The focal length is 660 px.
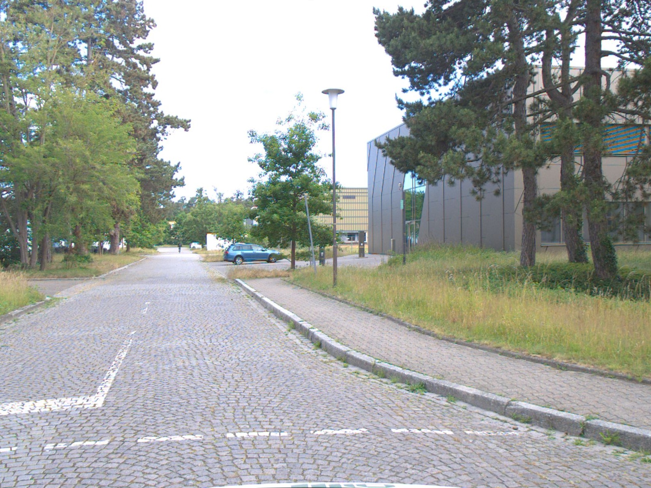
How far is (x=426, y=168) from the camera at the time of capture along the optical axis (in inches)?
729

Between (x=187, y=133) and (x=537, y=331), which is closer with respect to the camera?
(x=537, y=331)

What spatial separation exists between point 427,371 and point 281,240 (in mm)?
23719

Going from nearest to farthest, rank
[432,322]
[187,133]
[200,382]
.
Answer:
[200,382] < [432,322] < [187,133]

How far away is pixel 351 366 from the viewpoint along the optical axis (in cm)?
896

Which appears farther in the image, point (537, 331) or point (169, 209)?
point (169, 209)

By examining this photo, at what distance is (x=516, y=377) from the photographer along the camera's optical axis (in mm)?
7483

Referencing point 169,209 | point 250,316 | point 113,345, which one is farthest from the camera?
point 169,209

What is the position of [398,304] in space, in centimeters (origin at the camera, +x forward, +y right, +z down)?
(1341, 148, 118)

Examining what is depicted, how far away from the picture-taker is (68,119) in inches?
1177

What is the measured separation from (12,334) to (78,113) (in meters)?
18.9

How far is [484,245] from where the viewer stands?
3489cm

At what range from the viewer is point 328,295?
690 inches

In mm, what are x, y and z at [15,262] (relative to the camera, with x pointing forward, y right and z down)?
(32800, -15669, 916)

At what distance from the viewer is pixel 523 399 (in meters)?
6.71

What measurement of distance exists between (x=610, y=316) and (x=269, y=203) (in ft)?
66.8

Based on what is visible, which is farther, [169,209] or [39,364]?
[169,209]

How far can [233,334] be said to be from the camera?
11456 millimetres

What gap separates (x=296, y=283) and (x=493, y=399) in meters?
16.3

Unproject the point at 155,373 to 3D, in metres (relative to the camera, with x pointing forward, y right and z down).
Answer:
(7.93, -2.07, 1.50)

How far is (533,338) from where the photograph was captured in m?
8.95

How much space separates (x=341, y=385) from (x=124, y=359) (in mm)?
3187

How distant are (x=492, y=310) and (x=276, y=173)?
20.9m
